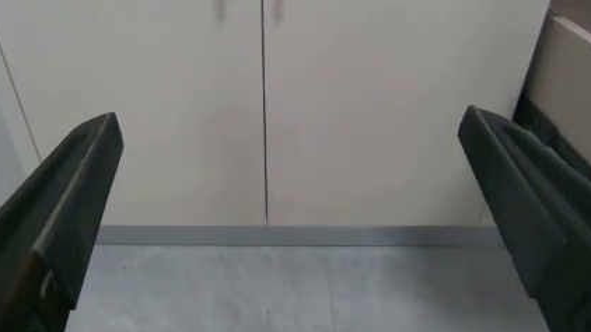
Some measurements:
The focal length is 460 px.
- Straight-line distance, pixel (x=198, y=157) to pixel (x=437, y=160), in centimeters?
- ~43.8 centimeters
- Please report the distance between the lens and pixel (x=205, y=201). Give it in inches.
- ~35.1 inches
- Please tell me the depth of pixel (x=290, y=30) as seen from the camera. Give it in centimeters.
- ~67.9 centimeters
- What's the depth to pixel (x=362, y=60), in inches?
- ~28.2 inches
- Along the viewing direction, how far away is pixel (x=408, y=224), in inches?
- ~37.6 inches
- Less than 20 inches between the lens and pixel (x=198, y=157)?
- No
